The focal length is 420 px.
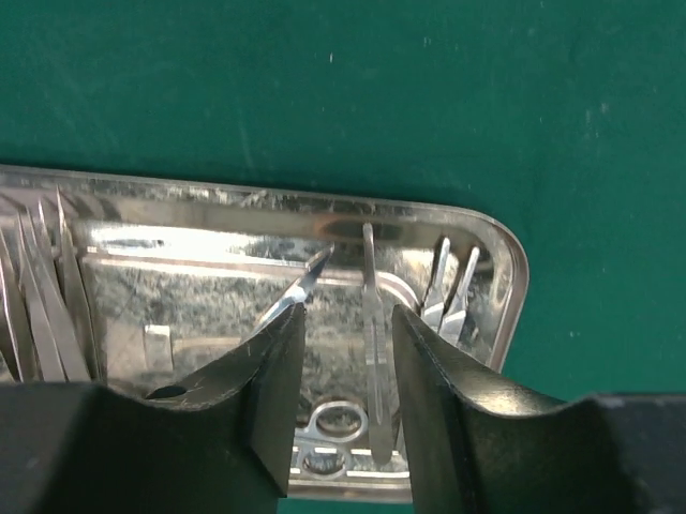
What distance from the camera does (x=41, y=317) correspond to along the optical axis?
179 mm

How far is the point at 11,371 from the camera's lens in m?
0.19

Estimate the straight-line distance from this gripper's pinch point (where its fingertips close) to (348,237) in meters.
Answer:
0.04

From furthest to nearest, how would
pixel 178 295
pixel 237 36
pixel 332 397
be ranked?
pixel 332 397 > pixel 178 295 > pixel 237 36

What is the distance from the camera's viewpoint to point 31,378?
19.2 centimetres

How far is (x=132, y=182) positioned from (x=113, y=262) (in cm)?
3.8

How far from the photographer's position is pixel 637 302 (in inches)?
7.34

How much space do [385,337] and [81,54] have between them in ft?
0.51

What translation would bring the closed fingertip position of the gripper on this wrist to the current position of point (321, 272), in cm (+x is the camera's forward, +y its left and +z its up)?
(2.6, 1.1, 1.4)

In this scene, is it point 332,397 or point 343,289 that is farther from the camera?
point 332,397

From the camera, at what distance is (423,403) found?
8.6 centimetres

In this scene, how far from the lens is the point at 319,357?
0.636 ft

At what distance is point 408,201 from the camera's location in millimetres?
163

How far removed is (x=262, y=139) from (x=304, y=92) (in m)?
0.02

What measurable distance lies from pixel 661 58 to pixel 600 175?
4.2 cm

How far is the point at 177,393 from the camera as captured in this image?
7.2 centimetres

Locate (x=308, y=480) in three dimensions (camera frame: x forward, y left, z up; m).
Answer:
(0.227, 0.024, -0.117)

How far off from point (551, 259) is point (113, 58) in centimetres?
18.1

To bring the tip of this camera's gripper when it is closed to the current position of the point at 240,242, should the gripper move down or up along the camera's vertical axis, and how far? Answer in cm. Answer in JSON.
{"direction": "up", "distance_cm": 2.6}

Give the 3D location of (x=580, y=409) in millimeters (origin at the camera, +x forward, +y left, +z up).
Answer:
(35, -19, -12)

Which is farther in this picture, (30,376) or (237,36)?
(30,376)

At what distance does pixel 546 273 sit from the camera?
17.9cm

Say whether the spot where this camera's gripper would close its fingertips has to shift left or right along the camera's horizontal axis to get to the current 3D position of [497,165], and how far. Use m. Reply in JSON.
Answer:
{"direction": "right", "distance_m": 0.057}

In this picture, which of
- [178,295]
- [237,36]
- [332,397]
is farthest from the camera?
[332,397]

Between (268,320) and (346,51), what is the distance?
0.11 m

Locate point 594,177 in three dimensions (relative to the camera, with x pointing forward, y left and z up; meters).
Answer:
(0.161, -0.094, 0.033)

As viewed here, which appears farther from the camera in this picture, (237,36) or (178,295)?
(178,295)
